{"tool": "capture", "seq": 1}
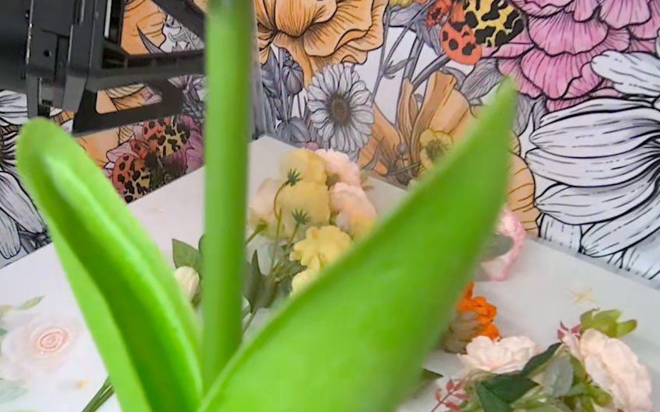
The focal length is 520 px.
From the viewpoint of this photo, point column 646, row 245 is 60 centimetres away.
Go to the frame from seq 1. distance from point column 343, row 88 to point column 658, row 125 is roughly 37 centimetres
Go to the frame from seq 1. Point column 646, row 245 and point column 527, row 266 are 11 centimetres apart.
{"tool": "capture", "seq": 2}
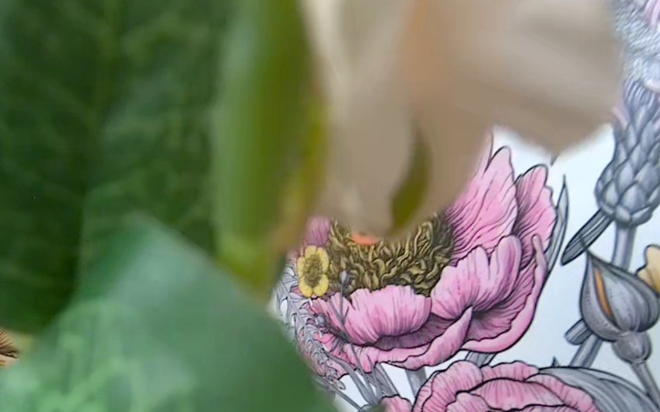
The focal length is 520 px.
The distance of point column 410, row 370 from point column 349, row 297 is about 10 centimetres.
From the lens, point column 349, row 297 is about 60 centimetres away.
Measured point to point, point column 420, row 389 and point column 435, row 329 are 6 centimetres apart.
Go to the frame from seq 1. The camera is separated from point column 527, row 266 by 58 centimetres.
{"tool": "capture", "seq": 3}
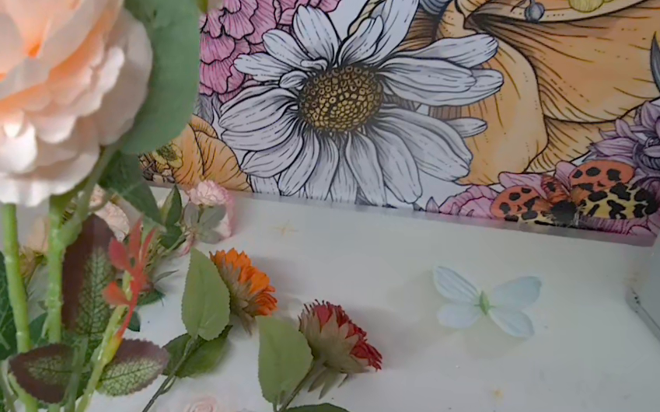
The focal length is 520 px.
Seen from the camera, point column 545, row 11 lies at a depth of 57 centimetres.
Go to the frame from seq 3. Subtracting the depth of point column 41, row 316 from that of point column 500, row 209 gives 56 centimetres.
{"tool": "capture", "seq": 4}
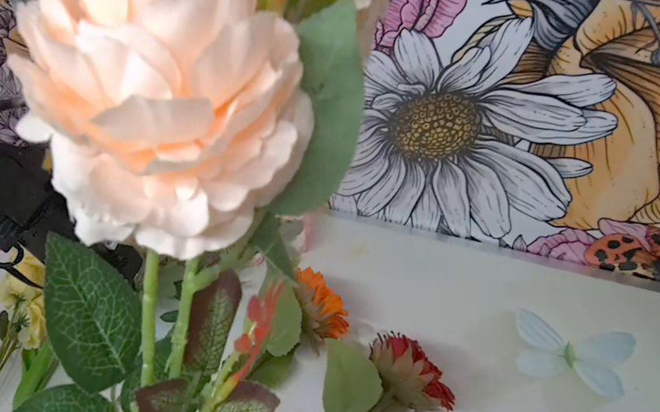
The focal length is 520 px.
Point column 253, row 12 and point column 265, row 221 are 5 centimetres apart.
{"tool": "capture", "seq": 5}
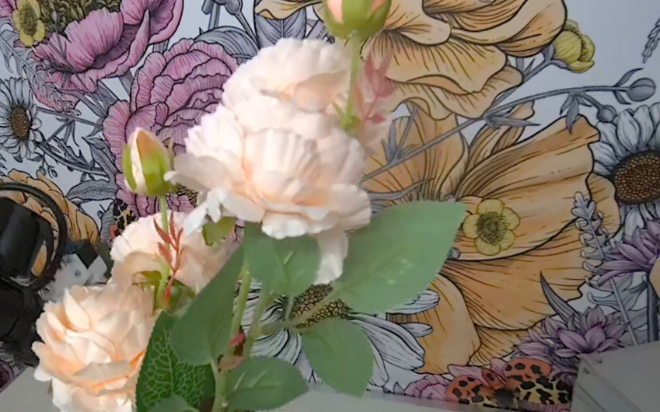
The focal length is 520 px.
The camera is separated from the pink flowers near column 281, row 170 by 17 centimetres.
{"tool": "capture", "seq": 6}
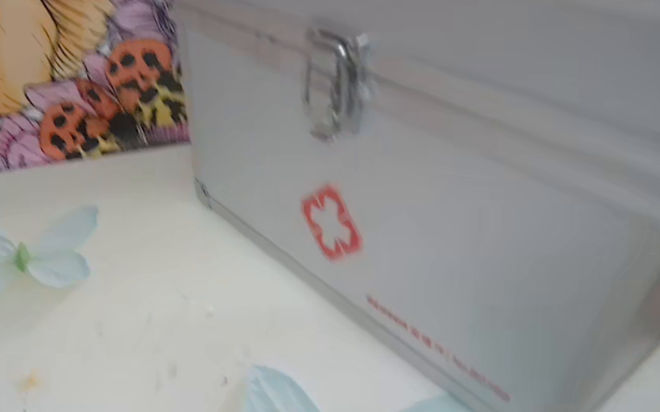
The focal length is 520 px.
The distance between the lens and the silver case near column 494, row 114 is 18 centimetres.
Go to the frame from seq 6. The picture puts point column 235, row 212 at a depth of 33 centimetres.
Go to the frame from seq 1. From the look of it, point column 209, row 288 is 7 centimetres from the camera.
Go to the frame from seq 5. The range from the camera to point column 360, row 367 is 21 centimetres.
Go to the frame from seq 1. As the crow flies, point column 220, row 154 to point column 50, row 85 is 23 centimetres.
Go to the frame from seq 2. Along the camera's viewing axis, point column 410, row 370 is 55 centimetres out.
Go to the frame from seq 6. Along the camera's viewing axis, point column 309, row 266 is 29 centimetres out.
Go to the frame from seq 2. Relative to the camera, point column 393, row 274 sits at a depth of 56 centimetres.
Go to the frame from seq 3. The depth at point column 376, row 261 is 61 centimetres.
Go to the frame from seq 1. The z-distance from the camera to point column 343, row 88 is 79 centimetres.
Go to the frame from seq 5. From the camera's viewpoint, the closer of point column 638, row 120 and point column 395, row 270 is point column 395, row 270.
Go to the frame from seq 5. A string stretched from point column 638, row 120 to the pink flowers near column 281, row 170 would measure 55 centimetres.
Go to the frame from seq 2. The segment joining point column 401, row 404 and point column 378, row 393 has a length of 3 centimetres.
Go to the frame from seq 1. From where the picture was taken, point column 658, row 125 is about 56 centimetres away.
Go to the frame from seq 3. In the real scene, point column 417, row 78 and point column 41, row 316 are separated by 55 centimetres, point to point.
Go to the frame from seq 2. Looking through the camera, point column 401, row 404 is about 56 centimetres away.
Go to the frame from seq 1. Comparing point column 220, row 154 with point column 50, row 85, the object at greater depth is point column 50, row 85.
